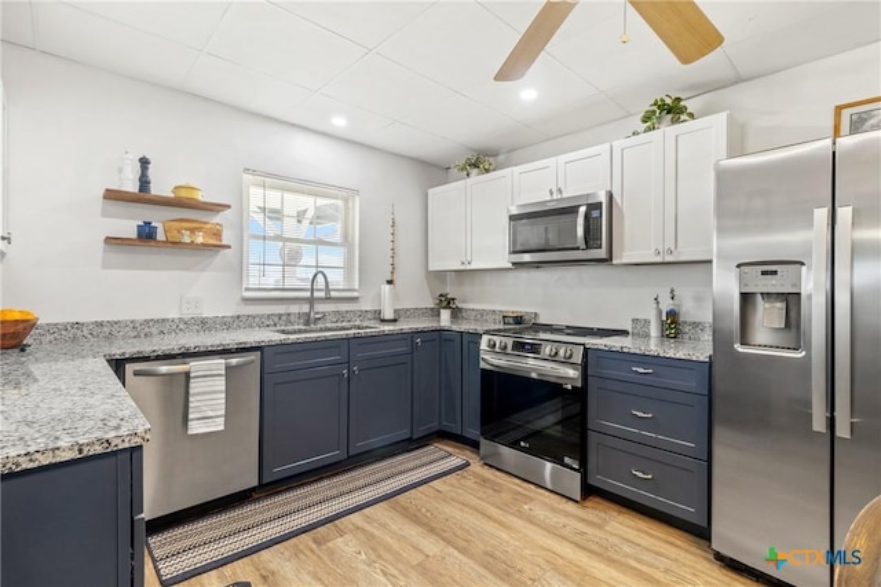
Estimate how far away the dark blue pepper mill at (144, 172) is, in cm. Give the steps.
Edges: (144, 155), (144, 193)
Physical span ≈ 22.7 cm
Apparent span = 193 - 155 = 38 px
Focal length ≈ 430 px
Depth = focal length · physical span / apparent span = 430 · 22.7 / 38 = 256.9 cm
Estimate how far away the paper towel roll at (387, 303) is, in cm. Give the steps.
Edges: (387, 280), (387, 321)
Physical span ≈ 35.3 cm
Apparent span = 321 - 280 = 41 px
Depth = focal length · physical span / apparent span = 430 · 35.3 / 41 = 370.2 cm
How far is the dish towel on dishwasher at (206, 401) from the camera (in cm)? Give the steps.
Edges: (208, 359), (205, 433)
Physical span ≈ 38.2 cm
Apparent span = √((208 - 205)² + (433 - 359)²) = 74 px
Depth = focal length · physical span / apparent span = 430 · 38.2 / 74 = 222.0 cm
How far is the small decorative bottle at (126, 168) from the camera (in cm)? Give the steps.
Edges: (127, 151), (127, 191)
Physical span ≈ 23.3 cm
Apparent span = 191 - 151 = 40 px
Depth = focal length · physical span / apparent span = 430 · 23.3 / 40 = 250.5 cm
